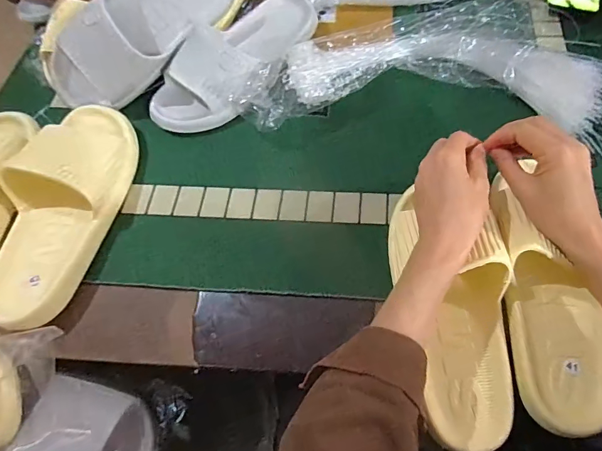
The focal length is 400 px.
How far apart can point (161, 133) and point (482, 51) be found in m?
0.421

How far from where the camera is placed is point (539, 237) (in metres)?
0.333

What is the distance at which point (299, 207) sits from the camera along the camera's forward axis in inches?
18.07

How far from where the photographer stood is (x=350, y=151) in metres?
0.505

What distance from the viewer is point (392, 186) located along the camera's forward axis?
1.673ft

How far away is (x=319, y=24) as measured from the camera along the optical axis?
1.915 feet

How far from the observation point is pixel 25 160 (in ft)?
1.501

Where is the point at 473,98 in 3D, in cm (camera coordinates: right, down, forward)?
(22.2, -16.4, 47.5)

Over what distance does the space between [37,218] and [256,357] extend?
0.282 m

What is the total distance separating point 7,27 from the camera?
2.458 feet

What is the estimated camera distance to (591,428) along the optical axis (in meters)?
0.301

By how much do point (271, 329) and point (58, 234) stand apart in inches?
9.84

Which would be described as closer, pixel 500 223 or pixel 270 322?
pixel 500 223

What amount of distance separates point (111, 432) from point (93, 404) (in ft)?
0.118

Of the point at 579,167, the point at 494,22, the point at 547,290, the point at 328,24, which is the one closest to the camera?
the point at 579,167

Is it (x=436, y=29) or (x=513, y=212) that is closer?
(x=513, y=212)

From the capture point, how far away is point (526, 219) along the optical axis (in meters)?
0.346

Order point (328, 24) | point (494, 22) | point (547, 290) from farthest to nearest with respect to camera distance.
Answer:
1. point (328, 24)
2. point (494, 22)
3. point (547, 290)

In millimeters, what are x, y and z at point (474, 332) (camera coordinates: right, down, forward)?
(162, 100, 351)

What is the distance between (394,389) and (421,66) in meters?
0.409

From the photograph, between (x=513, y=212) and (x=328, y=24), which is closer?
(x=513, y=212)

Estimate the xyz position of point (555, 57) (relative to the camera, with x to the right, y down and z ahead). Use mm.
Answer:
(328, -217, 460)

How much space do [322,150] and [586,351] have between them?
0.355 meters
